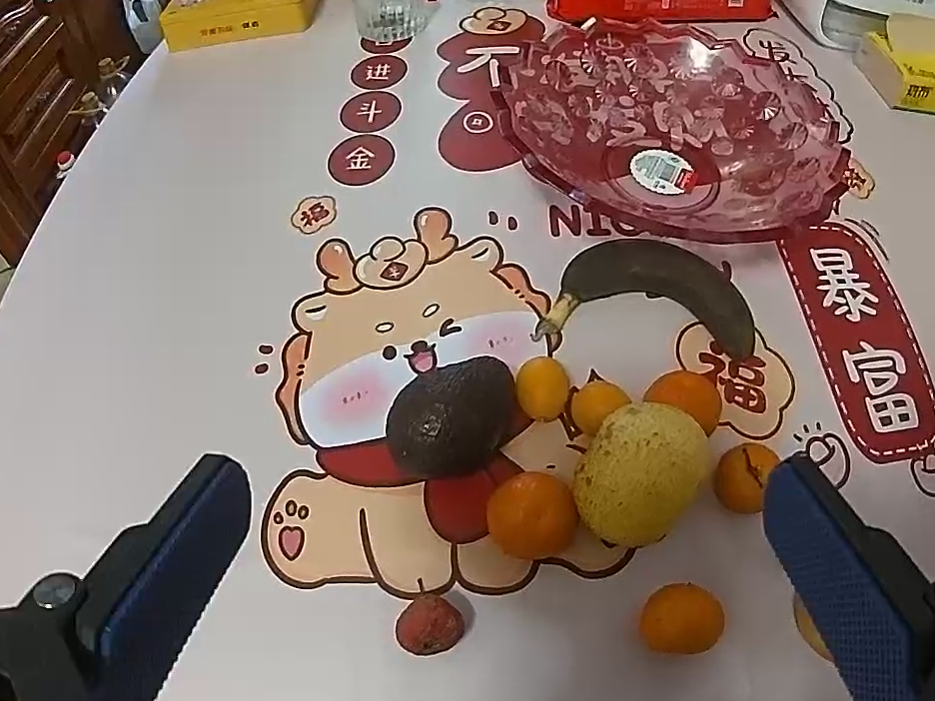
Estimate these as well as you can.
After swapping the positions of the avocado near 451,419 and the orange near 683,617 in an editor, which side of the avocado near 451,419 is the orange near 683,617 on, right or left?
Left
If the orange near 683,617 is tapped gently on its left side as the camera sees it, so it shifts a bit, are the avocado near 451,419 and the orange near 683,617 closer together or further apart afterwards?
Further apart
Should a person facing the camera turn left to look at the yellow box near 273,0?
No
